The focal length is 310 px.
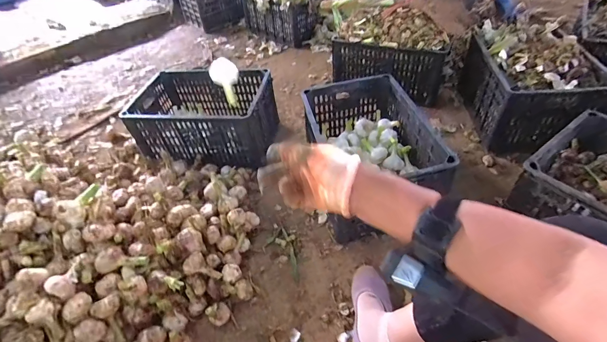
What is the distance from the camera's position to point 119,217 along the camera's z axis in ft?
2.745

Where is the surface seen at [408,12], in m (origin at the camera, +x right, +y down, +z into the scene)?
(0.399, -0.602, 1.194)

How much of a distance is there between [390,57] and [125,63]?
1534 millimetres

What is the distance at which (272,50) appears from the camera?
1793 millimetres

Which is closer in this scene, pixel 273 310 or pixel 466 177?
pixel 273 310

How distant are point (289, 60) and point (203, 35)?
77.3 cm

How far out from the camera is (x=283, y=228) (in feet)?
2.969

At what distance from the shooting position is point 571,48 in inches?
39.54

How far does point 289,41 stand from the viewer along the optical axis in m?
1.834

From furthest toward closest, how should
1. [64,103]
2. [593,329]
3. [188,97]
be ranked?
[64,103], [188,97], [593,329]

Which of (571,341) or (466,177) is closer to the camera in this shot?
(571,341)

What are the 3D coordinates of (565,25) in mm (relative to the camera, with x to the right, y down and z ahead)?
(1327, -737, 1593)

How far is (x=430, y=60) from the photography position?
1150 millimetres

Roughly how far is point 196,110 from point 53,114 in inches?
31.49

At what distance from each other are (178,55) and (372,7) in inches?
47.14

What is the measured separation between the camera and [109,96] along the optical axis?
1571 millimetres

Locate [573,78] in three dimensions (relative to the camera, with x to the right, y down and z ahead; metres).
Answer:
(0.818, -0.282, 0.954)

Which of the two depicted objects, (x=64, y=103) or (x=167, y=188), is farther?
(x=64, y=103)

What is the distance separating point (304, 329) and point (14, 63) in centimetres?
224.5

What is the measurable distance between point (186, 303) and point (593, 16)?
68.36 inches

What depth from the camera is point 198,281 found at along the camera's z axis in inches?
29.86

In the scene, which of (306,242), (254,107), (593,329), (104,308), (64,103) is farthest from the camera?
(64,103)

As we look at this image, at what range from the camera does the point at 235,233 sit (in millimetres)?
849
